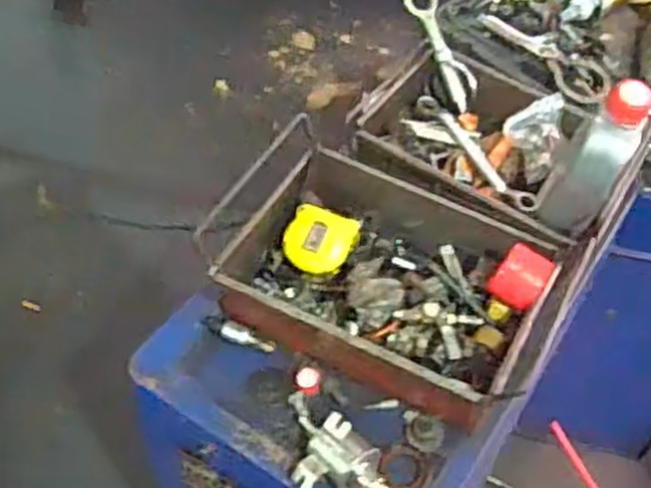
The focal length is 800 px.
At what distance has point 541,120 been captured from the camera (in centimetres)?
107.5

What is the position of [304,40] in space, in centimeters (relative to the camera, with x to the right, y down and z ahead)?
(-7.4, -72.0, 282.7)

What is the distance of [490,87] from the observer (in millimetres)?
1160

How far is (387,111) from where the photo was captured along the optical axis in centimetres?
109.3

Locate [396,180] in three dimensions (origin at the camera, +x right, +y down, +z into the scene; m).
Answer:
(0.091, -0.082, 1.028)

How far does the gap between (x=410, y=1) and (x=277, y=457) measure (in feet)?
2.174

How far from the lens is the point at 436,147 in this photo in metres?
1.077

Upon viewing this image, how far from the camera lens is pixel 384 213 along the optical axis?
3.384ft

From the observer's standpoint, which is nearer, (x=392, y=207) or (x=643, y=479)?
(x=392, y=207)

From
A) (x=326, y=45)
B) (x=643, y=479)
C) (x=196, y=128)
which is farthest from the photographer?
(x=326, y=45)

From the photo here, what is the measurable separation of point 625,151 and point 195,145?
5.707 feet

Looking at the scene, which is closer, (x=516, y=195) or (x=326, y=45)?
(x=516, y=195)

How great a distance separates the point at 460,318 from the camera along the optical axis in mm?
911

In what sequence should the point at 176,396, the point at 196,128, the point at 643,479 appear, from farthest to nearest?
the point at 196,128, the point at 643,479, the point at 176,396

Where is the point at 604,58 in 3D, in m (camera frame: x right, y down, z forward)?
(0.446, -0.297, 1.266)

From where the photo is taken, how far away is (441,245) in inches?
39.05

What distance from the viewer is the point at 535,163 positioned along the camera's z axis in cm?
105.9

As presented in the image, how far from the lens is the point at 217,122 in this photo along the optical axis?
244.7 cm

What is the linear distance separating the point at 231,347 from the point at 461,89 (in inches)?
20.53

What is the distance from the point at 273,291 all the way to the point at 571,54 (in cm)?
66.1

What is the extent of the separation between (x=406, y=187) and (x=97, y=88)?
1701mm

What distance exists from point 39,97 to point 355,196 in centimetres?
172.5

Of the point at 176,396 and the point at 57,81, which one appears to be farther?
the point at 57,81
